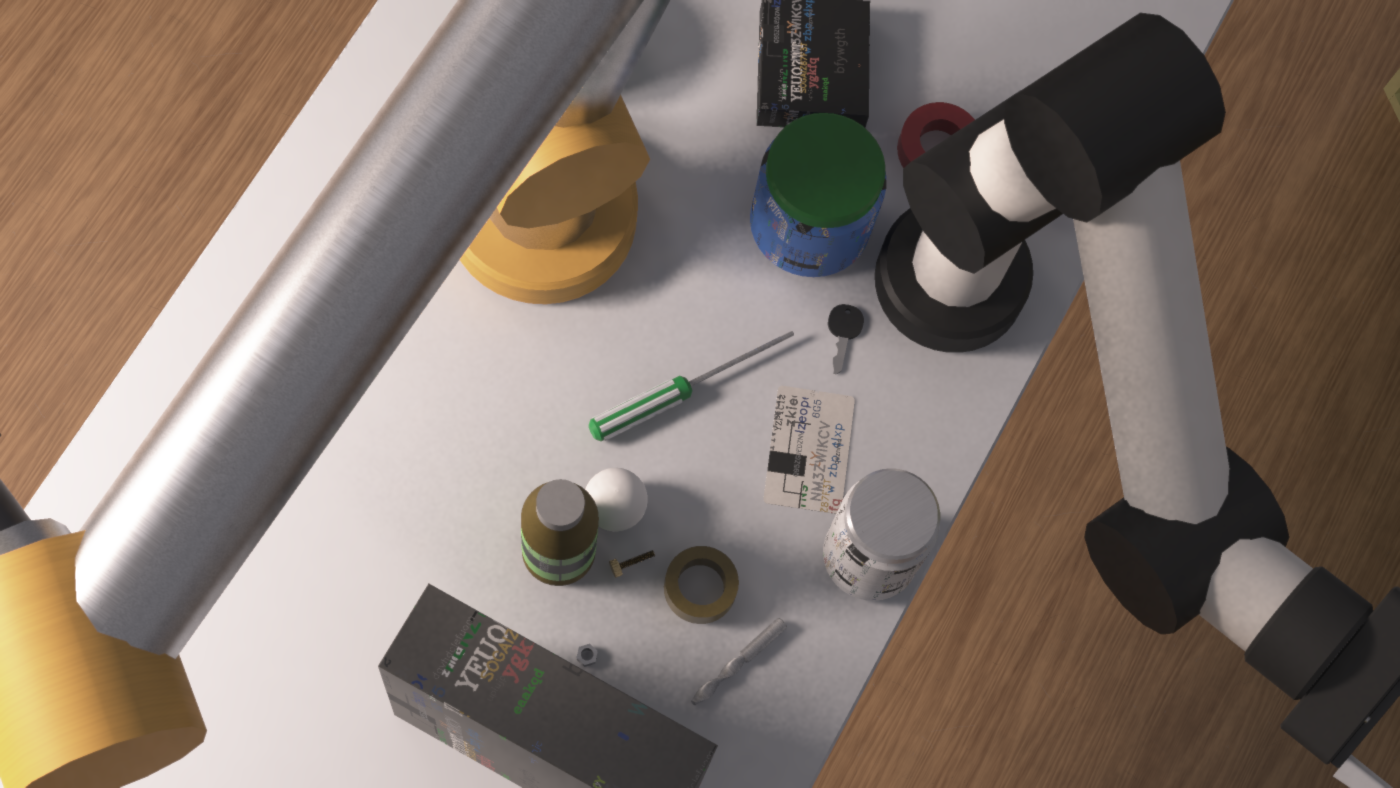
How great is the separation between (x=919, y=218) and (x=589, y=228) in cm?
24.0

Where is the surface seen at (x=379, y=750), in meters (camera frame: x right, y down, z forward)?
(-0.209, 0.232, 1.437)

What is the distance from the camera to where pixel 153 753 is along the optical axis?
1120mm

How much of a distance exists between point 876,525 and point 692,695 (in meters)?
0.18

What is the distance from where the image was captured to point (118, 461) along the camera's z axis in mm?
1487

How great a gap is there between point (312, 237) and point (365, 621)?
426 mm

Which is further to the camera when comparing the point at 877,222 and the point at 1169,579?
the point at 877,222

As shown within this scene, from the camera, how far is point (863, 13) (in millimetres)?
1604

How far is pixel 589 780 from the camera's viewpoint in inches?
50.47

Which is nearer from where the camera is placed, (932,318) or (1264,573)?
(1264,573)

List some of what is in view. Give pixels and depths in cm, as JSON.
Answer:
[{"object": "bottle", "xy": [559, 532], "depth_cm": 138.8}, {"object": "screwdriver", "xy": [658, 399], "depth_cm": 150.8}]

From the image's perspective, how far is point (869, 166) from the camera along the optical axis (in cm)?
148.6

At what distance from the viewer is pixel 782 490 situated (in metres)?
1.51

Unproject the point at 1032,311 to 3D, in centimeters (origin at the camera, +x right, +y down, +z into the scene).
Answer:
(23.6, -5.9, 156.8)

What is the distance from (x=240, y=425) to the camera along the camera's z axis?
1.09 metres

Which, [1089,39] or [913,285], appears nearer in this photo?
[913,285]

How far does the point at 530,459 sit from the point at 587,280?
5.09 inches

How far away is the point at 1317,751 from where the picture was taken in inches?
50.70
